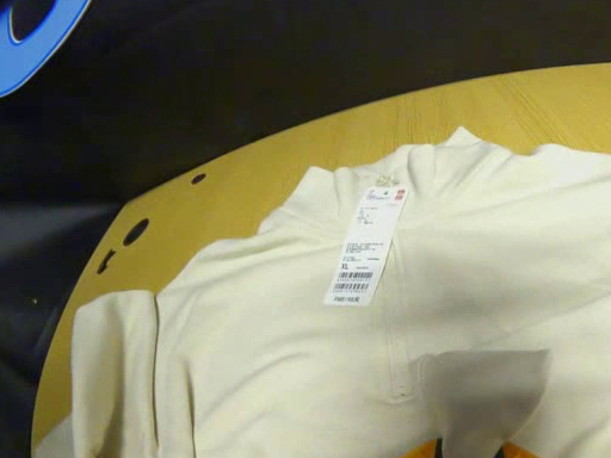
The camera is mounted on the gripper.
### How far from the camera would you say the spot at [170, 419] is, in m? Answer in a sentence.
In this image, the depth of the spot at [170, 419] is roughly 0.244 m.

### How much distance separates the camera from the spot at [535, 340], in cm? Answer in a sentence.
The camera sees the spot at [535, 340] at a depth of 15.1 cm.

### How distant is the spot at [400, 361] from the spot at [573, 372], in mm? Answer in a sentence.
The spot at [400, 361] lies at a distance from the spot at [573, 372] of about 93 mm.

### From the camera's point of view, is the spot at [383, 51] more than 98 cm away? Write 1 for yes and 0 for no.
0

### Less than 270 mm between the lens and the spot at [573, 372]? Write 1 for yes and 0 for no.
1

